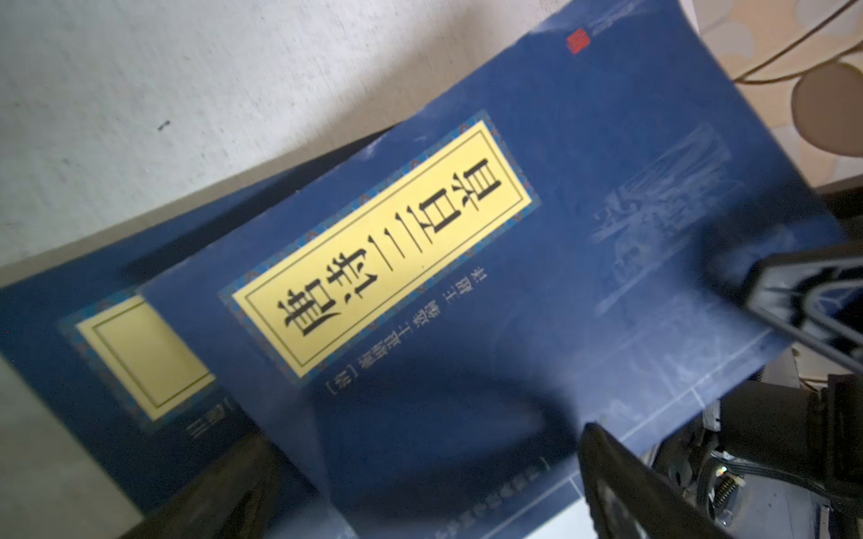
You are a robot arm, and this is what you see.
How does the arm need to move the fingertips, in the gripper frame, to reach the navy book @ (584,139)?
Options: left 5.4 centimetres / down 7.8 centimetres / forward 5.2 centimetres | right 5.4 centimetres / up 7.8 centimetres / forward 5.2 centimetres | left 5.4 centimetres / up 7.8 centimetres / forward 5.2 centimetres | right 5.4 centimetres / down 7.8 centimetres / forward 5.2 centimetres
right 5.4 centimetres / up 7.8 centimetres / forward 5.2 centimetres
